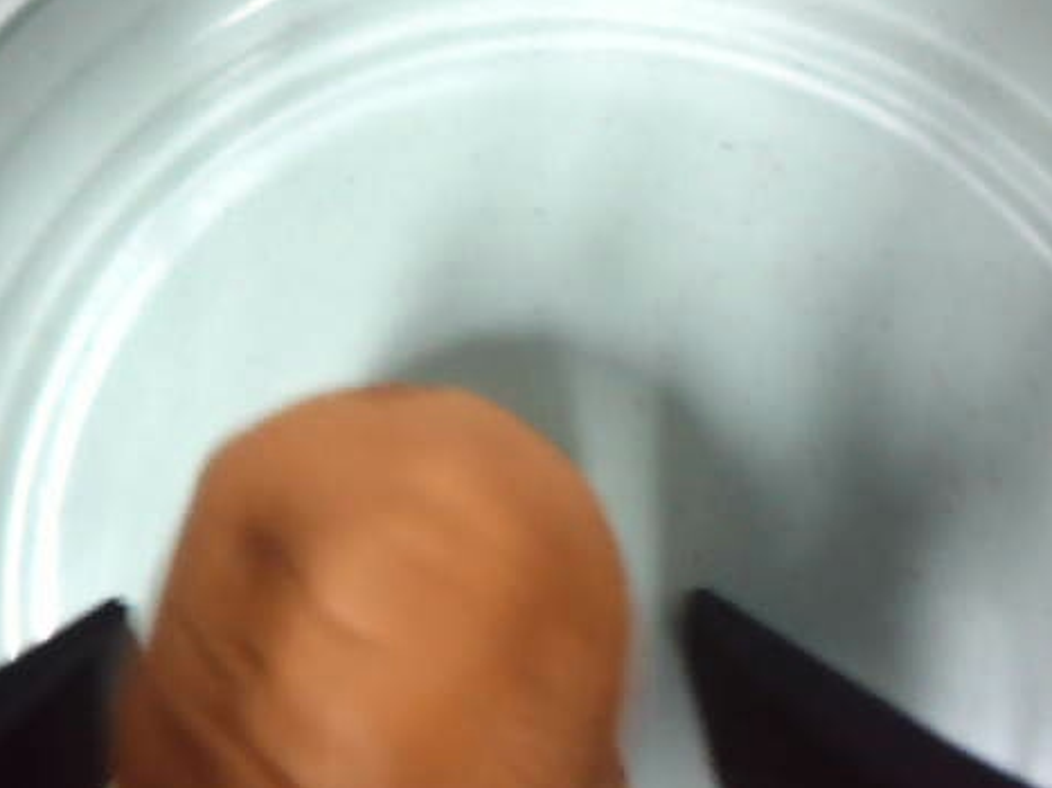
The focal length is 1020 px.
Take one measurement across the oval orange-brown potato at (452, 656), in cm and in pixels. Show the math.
Actual span ≈ 4.4 cm
Endpoints: (143, 656), (627, 656)
Span in the image = 627 − 143 = 484 px
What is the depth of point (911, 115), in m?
0.111
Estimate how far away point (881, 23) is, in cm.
10.8
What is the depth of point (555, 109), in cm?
12.3
